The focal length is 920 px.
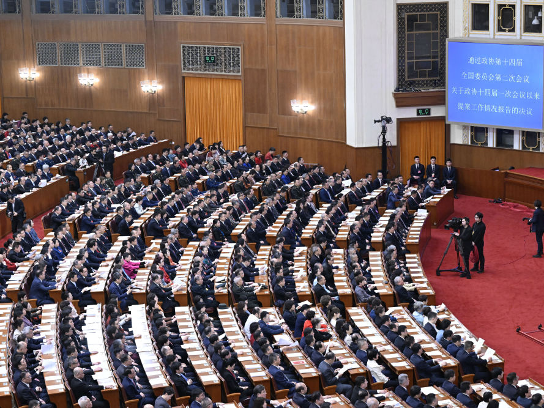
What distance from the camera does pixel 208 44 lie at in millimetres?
29569

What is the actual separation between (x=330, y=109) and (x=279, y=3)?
3.60 m

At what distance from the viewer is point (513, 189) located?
980 inches

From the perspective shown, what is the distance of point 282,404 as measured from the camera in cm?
1193

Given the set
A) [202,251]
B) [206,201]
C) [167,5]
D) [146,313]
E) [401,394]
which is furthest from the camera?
[167,5]

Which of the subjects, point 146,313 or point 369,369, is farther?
point 146,313

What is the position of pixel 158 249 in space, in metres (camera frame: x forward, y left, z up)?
(18.90, 2.31, -0.93)

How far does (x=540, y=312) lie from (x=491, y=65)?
32.2ft

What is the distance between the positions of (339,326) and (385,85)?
13047 mm

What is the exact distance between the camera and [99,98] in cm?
3219

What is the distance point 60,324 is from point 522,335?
7729mm

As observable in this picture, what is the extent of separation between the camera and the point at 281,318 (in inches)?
598

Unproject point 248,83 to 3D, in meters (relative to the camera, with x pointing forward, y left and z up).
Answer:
(28.99, 0.75, 3.79)

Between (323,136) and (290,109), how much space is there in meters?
1.53

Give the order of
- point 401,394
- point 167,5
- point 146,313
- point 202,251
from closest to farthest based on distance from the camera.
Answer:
1. point 401,394
2. point 146,313
3. point 202,251
4. point 167,5

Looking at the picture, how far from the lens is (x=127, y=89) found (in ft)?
104

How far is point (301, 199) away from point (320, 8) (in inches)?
285

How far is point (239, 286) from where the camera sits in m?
16.2

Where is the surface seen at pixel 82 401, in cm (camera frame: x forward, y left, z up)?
(1154, 236, -247)

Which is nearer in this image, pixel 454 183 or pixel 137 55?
pixel 454 183

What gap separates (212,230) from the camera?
20046mm

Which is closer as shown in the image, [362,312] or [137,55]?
[362,312]

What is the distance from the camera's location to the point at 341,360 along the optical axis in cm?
1319
